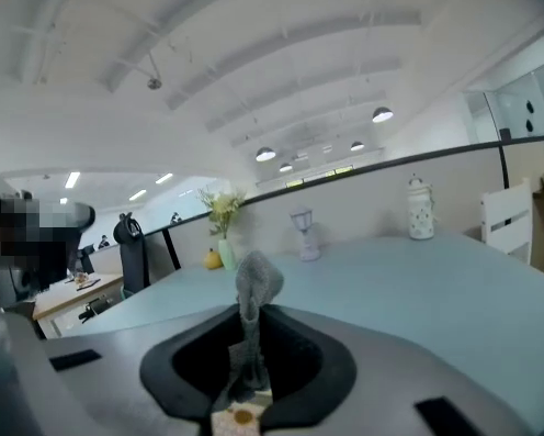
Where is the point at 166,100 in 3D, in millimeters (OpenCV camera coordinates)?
(-2068, -2388, 2508)

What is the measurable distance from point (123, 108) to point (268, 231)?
3.56 meters

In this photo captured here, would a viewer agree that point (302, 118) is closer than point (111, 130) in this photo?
No

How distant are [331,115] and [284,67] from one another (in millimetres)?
2447

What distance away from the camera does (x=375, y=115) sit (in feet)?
10.35

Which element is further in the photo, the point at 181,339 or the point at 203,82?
the point at 203,82

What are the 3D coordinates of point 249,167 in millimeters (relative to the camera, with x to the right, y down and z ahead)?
(-855, -1965, 6211)

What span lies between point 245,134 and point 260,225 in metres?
4.89

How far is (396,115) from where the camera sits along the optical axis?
3971 millimetres

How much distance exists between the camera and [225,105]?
342.2cm

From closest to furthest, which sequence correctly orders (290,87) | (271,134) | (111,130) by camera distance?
(111,130), (290,87), (271,134)

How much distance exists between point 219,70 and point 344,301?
3728 mm

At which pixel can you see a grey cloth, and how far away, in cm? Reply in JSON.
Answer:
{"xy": [256, 287], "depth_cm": 10.2}

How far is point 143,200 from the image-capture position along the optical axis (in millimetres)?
5104

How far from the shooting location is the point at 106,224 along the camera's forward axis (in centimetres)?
378.6

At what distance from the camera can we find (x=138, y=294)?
536mm

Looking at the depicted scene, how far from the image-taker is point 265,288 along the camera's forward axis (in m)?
0.10

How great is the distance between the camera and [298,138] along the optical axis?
5613mm
